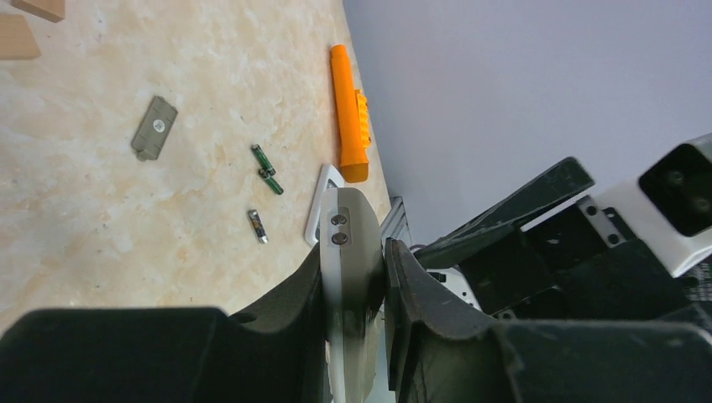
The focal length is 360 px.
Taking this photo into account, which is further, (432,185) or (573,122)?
(432,185)

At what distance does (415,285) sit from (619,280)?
0.526 ft

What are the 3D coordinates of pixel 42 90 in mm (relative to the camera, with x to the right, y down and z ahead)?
(-219, -76, 246)

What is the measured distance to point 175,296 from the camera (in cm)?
32.6

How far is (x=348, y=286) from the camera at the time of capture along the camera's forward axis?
10.8 centimetres

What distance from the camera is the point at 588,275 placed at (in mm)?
207

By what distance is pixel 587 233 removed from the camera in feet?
0.711

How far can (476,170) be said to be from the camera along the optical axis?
2.605ft

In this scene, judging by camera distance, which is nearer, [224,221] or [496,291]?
[496,291]

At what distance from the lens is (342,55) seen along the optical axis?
2.013ft

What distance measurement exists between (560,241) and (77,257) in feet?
1.083

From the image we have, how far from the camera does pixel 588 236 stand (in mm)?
216

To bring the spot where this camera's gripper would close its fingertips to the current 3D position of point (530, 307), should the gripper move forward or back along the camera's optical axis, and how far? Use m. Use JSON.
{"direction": "forward", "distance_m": 0.071}

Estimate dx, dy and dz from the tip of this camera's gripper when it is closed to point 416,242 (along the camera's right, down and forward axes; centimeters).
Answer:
(14.0, 8.6, 78.9)

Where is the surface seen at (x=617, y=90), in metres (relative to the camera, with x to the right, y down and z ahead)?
(0.452, -0.197, 0.634)

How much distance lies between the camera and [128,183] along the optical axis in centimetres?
29.5

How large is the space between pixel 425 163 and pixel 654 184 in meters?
0.631

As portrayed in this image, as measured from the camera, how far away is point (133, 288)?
293 millimetres

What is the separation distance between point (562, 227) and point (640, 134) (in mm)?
590

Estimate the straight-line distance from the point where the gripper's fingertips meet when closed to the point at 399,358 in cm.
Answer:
5.5

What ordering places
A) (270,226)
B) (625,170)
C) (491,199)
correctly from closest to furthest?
(270,226)
(625,170)
(491,199)

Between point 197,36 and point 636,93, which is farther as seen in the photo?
point 636,93

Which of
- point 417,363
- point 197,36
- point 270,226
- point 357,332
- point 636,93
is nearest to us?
point 417,363

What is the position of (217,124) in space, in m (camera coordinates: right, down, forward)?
(-0.154, -0.082, 0.385)

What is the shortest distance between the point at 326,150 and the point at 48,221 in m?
0.390

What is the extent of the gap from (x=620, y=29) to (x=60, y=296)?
0.808 m

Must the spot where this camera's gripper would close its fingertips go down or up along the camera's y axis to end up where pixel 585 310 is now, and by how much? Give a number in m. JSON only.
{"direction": "down", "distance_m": 0.043}
